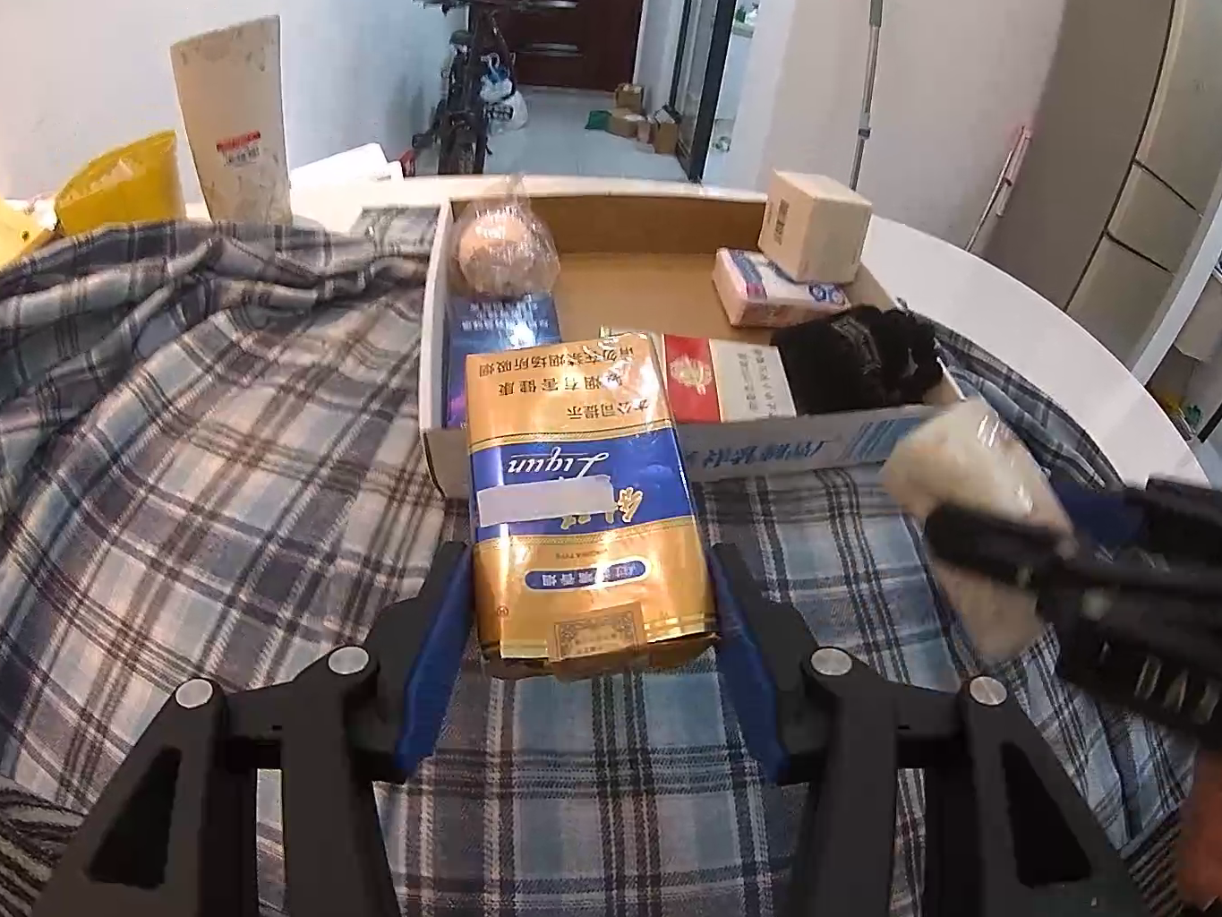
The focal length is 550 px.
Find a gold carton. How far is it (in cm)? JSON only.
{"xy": [580, 498], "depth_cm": 12.0}
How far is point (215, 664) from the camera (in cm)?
14.3
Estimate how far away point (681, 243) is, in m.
0.334
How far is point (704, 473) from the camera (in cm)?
21.0
